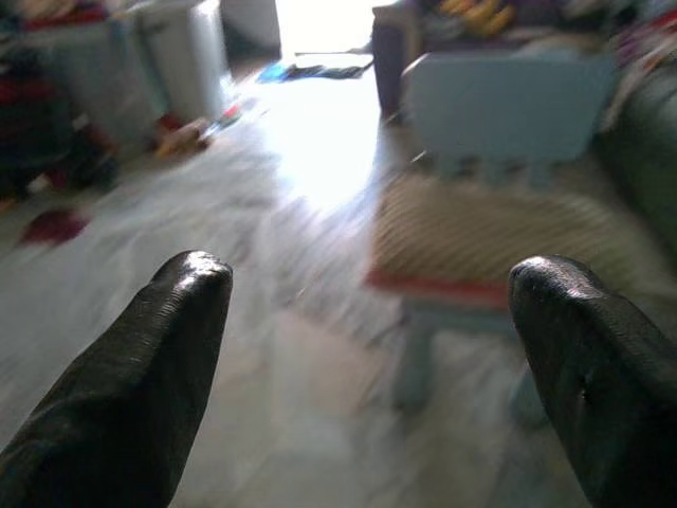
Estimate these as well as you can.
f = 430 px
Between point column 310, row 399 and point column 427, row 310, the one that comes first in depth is point column 427, row 310.
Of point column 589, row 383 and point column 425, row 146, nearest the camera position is point column 589, row 383.
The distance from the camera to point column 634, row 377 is 61 mm.
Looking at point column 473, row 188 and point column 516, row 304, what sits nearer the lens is point column 516, row 304.
